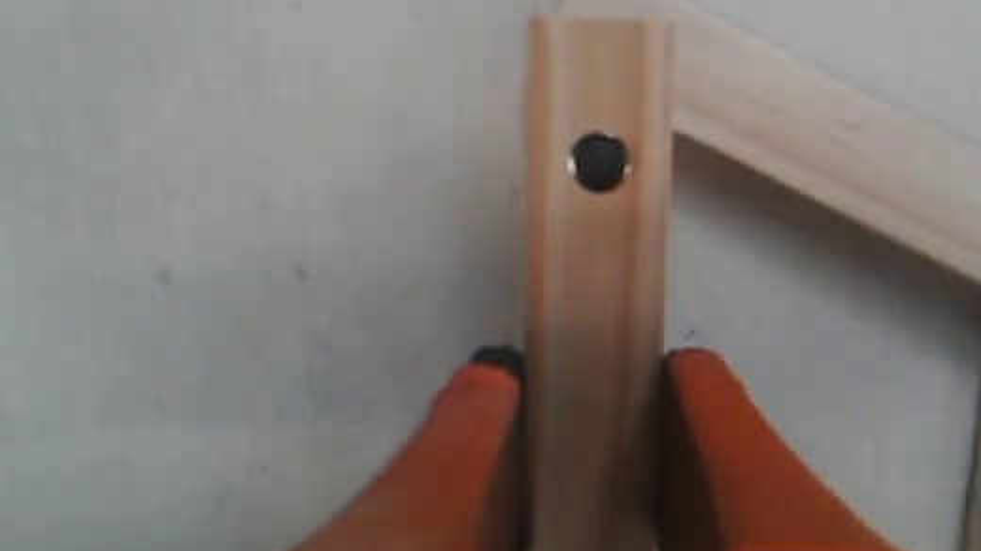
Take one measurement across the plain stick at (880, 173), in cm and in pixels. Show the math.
Actual size: about 1.8 cm
Edges: (857, 221), (910, 115)
Size in pixels = sqrt((910 - 857)^2 + (221 - 115)^2) = 119 px
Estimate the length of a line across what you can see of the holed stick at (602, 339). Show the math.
Actual size: about 1.5 cm
Edges: (525, 338), (663, 340)
Size in pixels = sqrt((663 - 525)^2 + (340 - 338)^2) = 138 px
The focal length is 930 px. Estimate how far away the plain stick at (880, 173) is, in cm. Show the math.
Depth = focal length * actual size / size in pixels = 930 * 1.8 / 119 = 14.1 cm
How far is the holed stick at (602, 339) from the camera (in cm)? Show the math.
Depth = focal length * actual size / size in pixels = 930 * 1.5 / 138 = 10.1 cm
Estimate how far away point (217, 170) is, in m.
0.134
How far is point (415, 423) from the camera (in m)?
0.142
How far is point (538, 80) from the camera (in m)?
0.100
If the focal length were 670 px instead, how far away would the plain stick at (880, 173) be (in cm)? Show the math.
Depth = focal length * actual size / size in pixels = 670 * 1.8 / 119 = 10.1 cm
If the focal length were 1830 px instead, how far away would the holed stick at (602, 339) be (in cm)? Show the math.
Depth = focal length * actual size / size in pixels = 1830 * 1.5 / 138 = 19.9 cm
